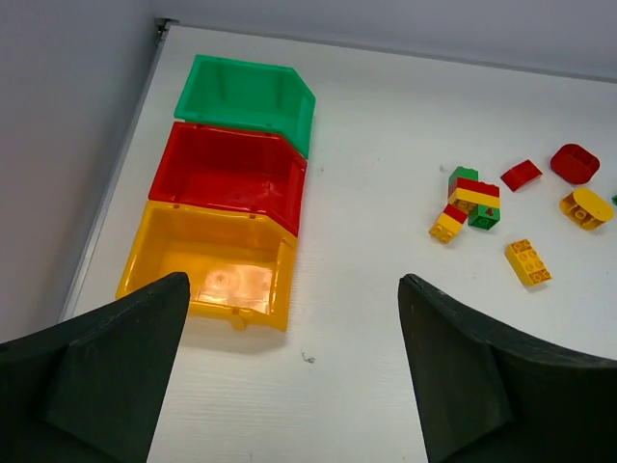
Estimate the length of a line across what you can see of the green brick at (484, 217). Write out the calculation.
True span ~ 3.7 cm
Opposite edges: (470, 215), (498, 220)
Apparent span = sqrt((498 - 470)**2 + (220 - 215)**2) = 28 px
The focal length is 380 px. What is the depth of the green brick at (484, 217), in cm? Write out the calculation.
Depth = focal length * true span / apparent span = 380 * 3.7 / 28 = 50.2 cm
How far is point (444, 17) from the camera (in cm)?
66.4
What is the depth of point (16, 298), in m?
0.415
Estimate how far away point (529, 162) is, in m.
0.582
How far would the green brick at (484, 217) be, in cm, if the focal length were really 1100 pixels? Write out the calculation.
Depth = focal length * true span / apparent span = 1100 * 3.7 / 28 = 145.4 cm
